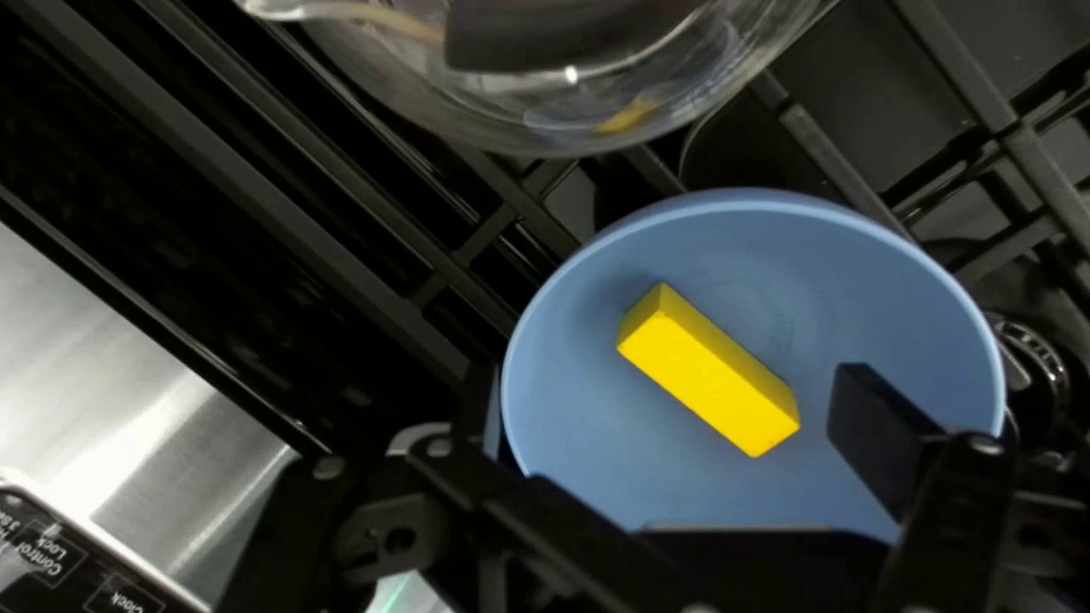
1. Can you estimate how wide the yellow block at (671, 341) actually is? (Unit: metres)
0.035 m.
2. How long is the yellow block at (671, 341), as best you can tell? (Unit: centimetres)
8.4 cm.
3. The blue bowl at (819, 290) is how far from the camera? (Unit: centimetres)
25.0 cm.
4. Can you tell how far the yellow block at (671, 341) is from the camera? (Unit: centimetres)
25.6 cm.
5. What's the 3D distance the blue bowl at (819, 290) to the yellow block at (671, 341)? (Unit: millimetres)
62 mm.
